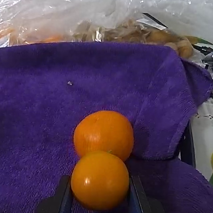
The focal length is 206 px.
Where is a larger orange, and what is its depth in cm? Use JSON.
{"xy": [104, 134], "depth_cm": 12.8}
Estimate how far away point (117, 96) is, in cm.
20.1
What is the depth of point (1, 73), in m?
0.245
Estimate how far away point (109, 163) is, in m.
0.105
